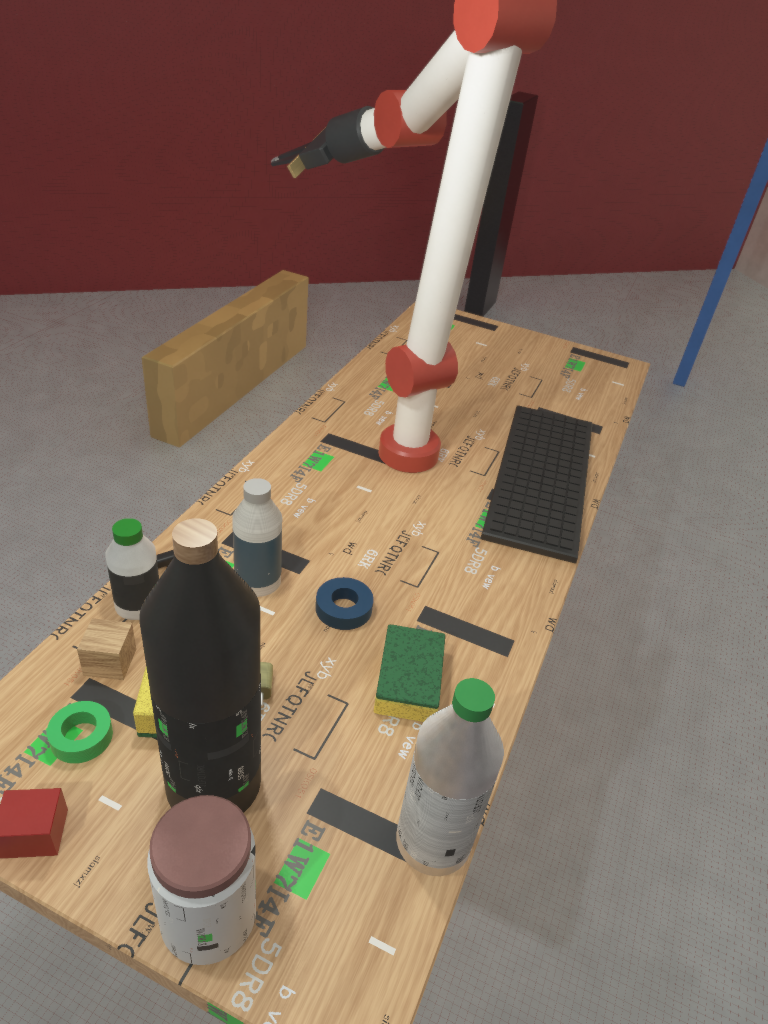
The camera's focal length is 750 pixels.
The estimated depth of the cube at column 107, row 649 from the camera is 76 cm.
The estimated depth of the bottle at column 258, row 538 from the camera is 84 cm.
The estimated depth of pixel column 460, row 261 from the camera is 92 cm.
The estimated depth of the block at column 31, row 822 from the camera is 62 cm.
